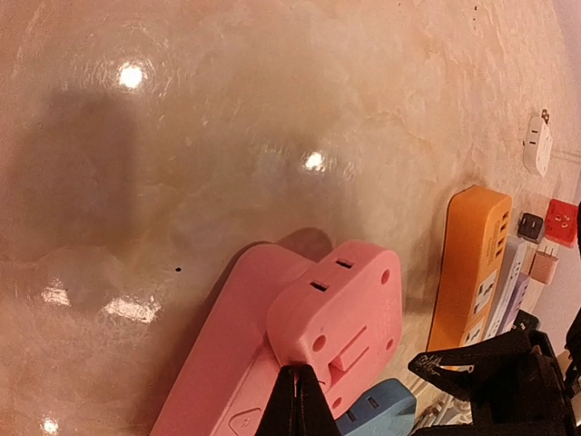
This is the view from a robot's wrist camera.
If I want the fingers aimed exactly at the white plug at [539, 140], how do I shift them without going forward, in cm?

25.6 cm right and 4.8 cm up

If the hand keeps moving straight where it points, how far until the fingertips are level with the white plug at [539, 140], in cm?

20.1 cm

